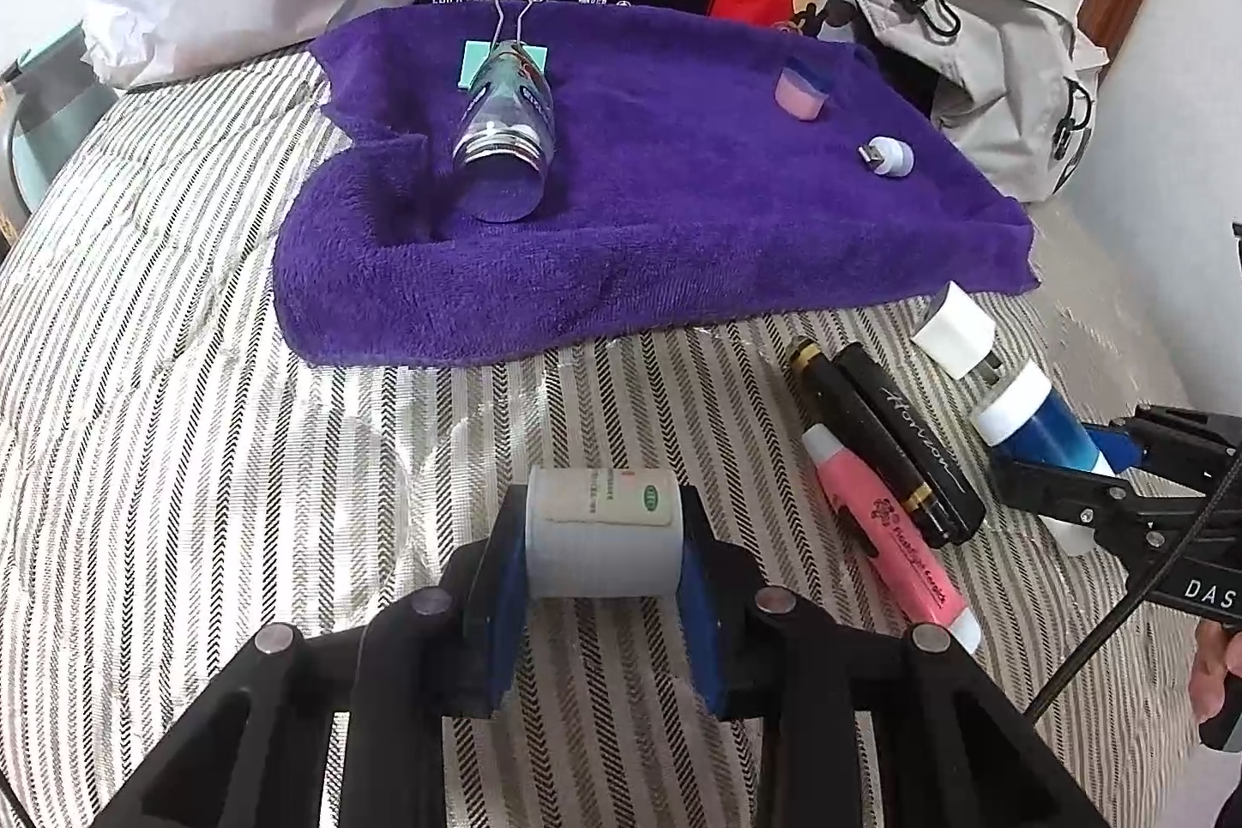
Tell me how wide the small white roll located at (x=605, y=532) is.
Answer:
Around 3.0 centimeters
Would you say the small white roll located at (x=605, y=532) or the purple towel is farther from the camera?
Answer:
The purple towel
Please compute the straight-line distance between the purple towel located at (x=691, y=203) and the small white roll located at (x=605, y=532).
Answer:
Around 15.0 centimeters
